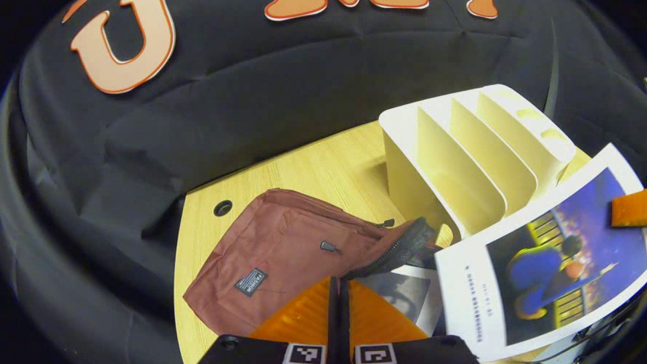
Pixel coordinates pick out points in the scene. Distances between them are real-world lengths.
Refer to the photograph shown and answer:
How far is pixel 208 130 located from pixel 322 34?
35.4cm

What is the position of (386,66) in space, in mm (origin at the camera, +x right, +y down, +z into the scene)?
(151, -322, 490)

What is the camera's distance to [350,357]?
63 millimetres

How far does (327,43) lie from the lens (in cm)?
40.6

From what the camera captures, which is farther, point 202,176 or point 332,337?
point 202,176

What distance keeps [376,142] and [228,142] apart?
0.387 meters

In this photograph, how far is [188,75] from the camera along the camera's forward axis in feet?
1.223

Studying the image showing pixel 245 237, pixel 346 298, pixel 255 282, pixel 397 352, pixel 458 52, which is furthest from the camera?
pixel 458 52

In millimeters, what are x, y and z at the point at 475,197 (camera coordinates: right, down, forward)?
(230, 26, 299)

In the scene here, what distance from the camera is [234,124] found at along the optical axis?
0.510 metres

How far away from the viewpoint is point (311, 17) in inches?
13.50

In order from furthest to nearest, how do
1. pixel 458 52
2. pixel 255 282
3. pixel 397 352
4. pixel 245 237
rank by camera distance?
1. pixel 458 52
2. pixel 245 237
3. pixel 255 282
4. pixel 397 352

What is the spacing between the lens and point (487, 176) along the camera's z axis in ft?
0.831

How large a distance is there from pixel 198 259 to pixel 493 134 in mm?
659

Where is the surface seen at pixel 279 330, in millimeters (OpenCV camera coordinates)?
(-20, 73, 81)

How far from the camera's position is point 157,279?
1.758 ft

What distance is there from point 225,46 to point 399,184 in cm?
44.5

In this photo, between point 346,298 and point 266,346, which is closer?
point 266,346

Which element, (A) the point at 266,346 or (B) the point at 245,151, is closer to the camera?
(A) the point at 266,346

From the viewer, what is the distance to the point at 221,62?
0.376m

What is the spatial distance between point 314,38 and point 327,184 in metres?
0.372

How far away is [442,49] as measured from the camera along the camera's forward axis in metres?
0.477

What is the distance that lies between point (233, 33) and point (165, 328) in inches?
32.29
